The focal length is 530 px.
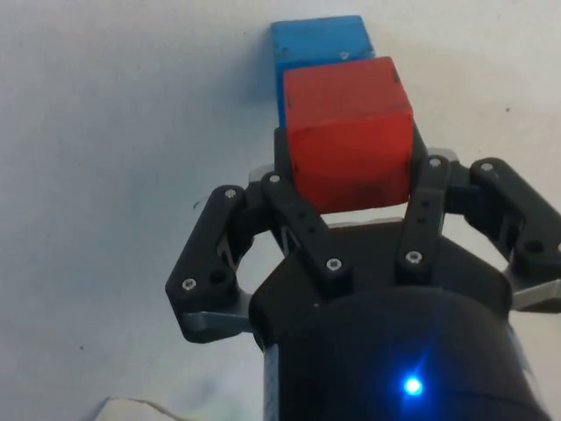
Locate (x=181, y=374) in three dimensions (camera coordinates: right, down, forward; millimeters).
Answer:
(-100, 155, 535)

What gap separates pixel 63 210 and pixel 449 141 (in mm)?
274

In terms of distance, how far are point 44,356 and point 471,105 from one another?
42.9 centimetres

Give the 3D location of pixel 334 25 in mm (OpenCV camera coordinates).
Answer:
(28, -105, 291)

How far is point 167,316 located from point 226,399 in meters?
0.15

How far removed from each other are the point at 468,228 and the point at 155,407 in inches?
14.49

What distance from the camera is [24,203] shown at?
0.38 meters

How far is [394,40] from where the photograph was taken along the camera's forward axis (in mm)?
311

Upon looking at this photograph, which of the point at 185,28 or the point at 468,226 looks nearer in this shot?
the point at 185,28

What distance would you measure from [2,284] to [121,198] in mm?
141

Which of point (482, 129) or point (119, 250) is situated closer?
point (482, 129)

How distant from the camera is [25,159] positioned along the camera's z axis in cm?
35.4

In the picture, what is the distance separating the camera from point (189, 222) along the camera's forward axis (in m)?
0.40

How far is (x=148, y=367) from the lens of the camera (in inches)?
20.64

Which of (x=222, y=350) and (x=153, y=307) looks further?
(x=222, y=350)

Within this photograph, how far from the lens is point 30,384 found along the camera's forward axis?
0.53 m

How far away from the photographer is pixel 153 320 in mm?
475

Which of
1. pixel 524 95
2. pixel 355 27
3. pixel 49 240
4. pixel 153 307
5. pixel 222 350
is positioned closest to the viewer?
pixel 355 27

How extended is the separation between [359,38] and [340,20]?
0.03 m

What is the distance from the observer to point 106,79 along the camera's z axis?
31.9cm

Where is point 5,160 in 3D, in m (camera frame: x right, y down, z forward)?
(-0.182, -0.039, 0.354)

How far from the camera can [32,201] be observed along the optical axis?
0.38 m

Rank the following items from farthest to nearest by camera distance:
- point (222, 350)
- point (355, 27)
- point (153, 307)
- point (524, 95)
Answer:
point (222, 350), point (153, 307), point (524, 95), point (355, 27)
